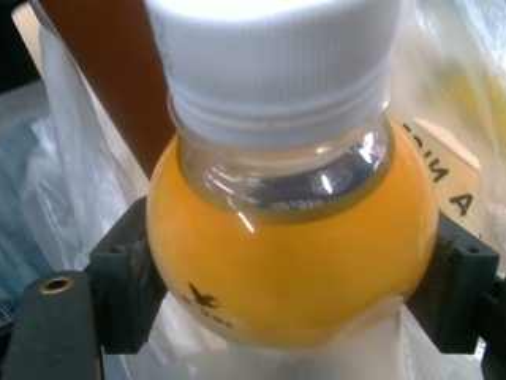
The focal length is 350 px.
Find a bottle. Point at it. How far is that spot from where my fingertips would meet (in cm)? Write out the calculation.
Where the fingertips would meet: at (271, 210), depth: about 11.2 cm
Bottle: at (293, 208), depth: about 5.8 cm
Forward = object depth - fingertip depth = 5.8 - 11.2 = -5.4 cm
Right of the fingertips: about -0.1 cm
Down from the fingertips: about -0.4 cm
Distance = sqrt(forward^2 + right^2 + down^2) = sqrt((-5.4)^2 + (-0.1)^2 + (-0.4)^2) = 5.4 cm
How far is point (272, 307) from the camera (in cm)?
6.2
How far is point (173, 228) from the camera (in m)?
0.066
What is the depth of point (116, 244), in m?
0.072
